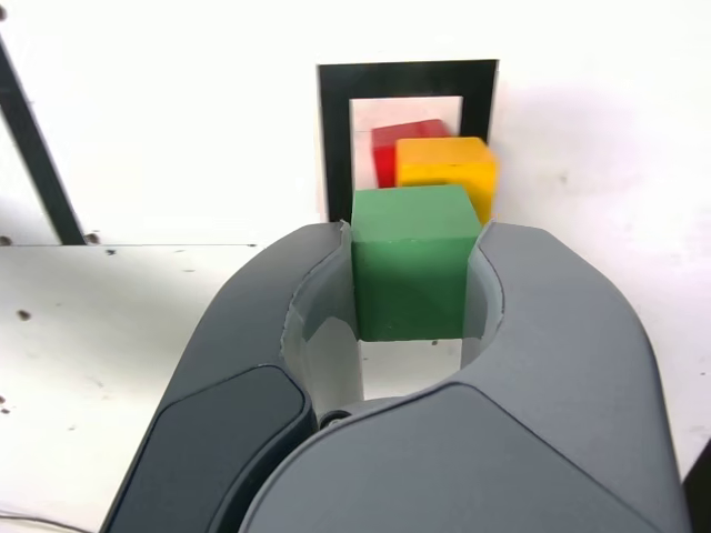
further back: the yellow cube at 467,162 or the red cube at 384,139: the red cube
